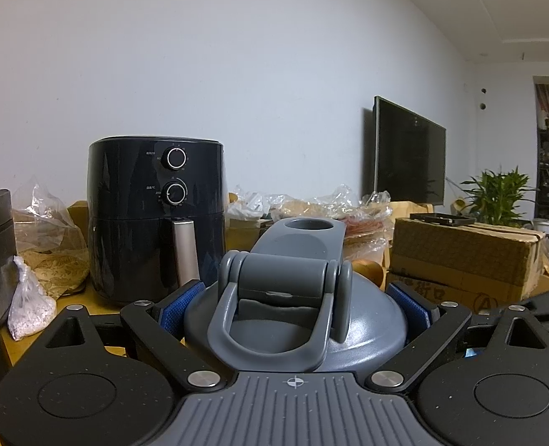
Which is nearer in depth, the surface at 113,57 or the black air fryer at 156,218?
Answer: The black air fryer at 156,218
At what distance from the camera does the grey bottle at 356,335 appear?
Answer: Approximately 8.2 cm
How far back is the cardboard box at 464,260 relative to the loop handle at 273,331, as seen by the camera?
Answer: Approximately 28.9 cm
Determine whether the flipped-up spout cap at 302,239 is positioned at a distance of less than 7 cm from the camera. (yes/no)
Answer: No
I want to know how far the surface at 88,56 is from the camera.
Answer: Approximately 67.9 cm
